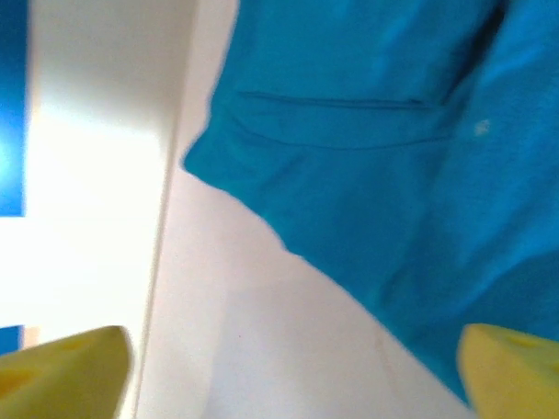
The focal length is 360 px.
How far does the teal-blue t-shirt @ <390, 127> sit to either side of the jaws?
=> Right 1.7in.
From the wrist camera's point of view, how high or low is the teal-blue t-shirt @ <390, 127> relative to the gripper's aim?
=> Up 1.4in.
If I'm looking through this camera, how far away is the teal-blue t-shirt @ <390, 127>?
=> 6.5in.
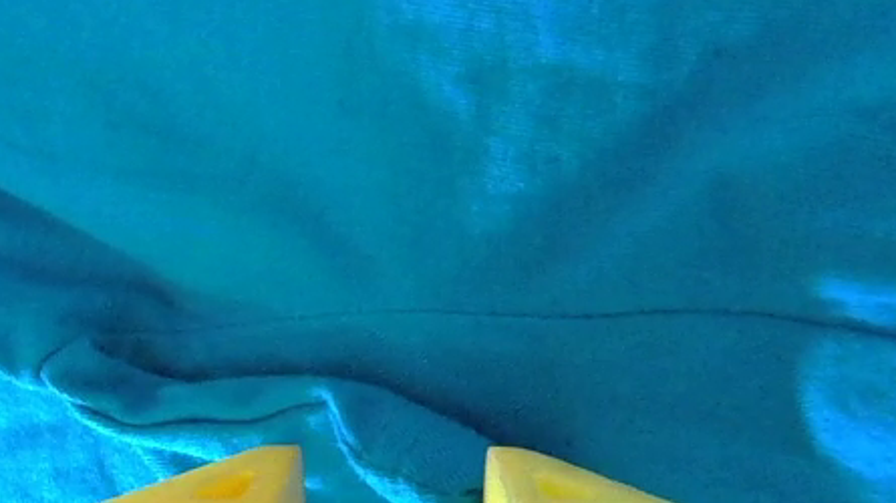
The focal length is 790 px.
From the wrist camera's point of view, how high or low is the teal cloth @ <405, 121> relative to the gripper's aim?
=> Up 1.3in.
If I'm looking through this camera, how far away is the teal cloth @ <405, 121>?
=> 4.4in.
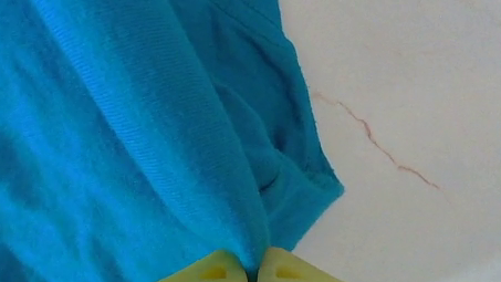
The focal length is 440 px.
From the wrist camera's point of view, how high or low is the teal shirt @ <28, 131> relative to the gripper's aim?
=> Up 0.3in.
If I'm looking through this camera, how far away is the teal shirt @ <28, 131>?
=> 5.3in.
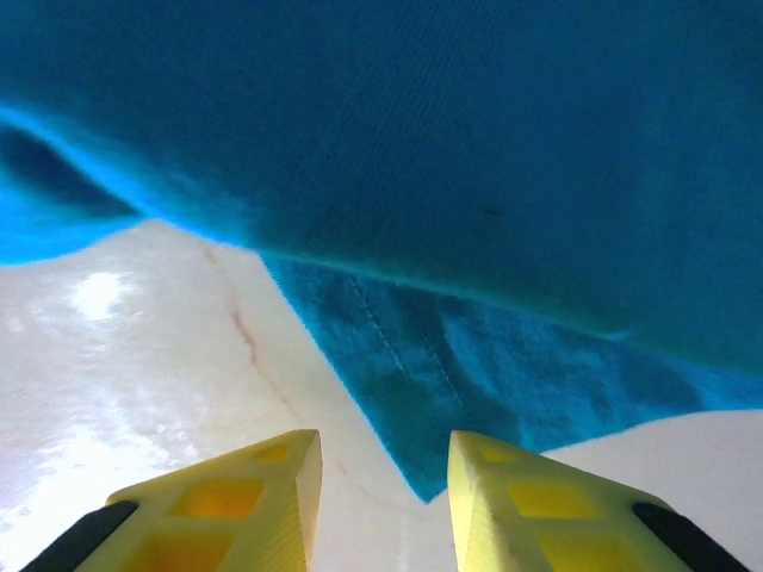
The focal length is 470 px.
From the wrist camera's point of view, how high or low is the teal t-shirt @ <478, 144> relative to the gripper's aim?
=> Up 2.4in.
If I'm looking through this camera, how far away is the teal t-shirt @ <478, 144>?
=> 2.7in.
